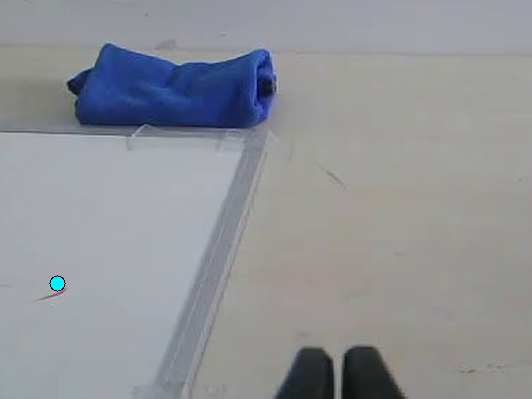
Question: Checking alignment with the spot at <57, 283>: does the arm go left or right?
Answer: Left.

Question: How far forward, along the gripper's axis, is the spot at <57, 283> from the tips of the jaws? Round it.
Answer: That'd be 26cm.

